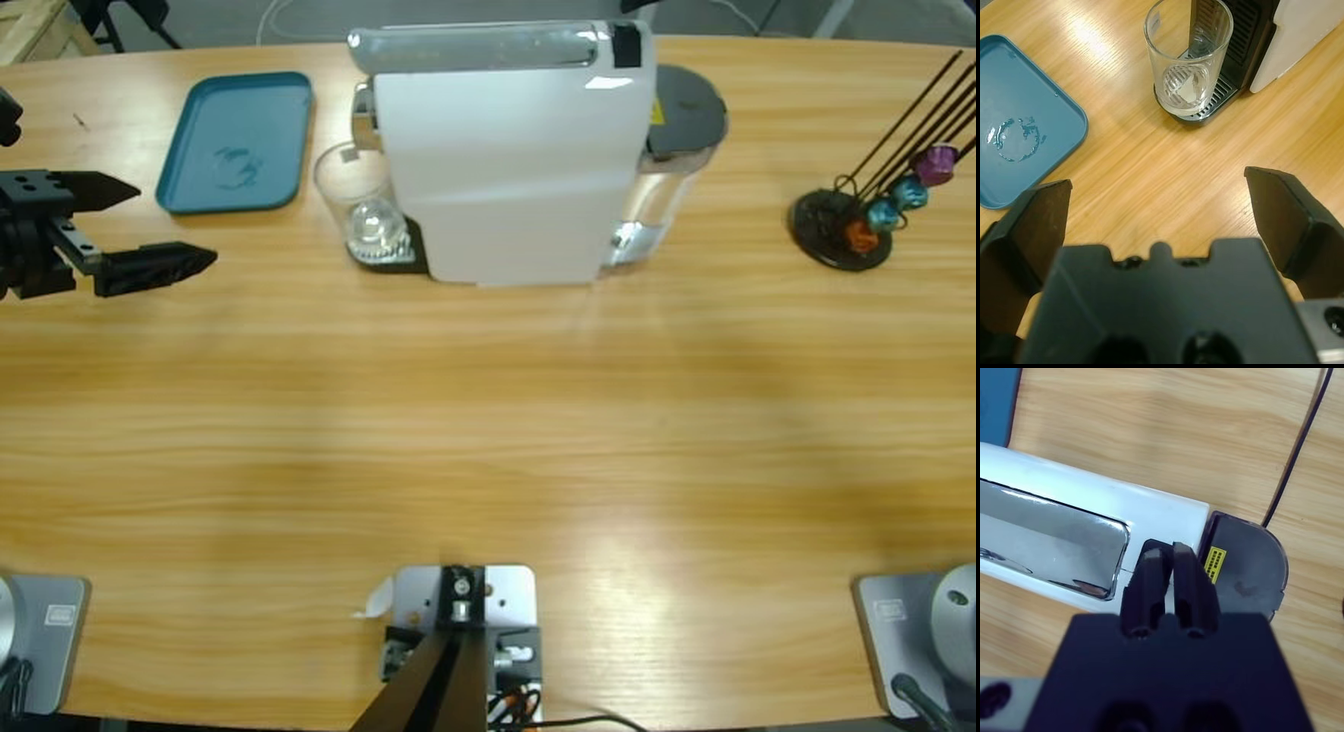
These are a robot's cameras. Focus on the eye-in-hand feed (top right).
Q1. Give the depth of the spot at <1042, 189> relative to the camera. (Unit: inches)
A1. 3.6 inches

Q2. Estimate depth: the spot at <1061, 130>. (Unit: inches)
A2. 11.6 inches

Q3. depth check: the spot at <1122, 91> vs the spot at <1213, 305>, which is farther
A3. The spot at <1122, 91>

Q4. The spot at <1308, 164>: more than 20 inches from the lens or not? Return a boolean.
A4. False

